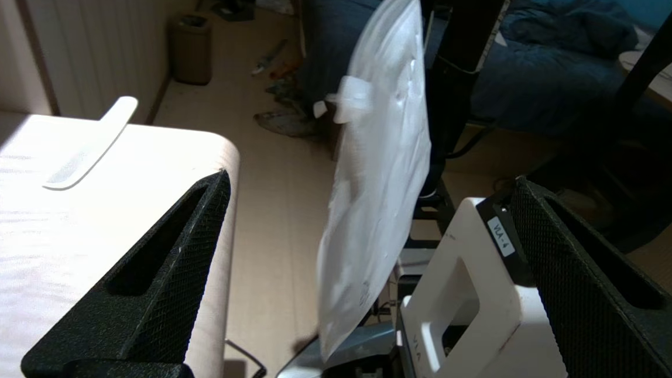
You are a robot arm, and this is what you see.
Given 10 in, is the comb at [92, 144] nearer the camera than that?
no
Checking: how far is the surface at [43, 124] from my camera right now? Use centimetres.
Roughly 39.5 cm from the viewpoint.
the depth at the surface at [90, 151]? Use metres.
Somewhere near 0.377 m.
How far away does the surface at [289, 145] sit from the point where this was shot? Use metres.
Depth: 1.798 m.
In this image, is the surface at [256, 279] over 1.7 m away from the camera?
no
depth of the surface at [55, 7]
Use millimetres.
Maybe 841 mm.
